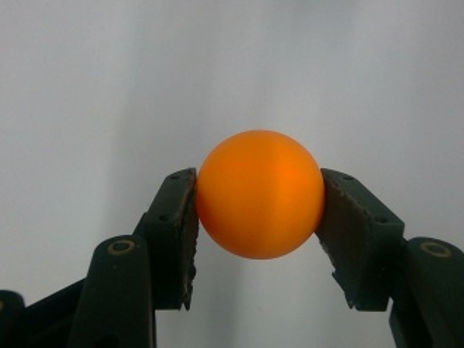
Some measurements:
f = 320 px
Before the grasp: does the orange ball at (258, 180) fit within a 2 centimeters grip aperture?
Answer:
No
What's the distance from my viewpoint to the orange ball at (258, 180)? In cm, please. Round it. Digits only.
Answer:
8
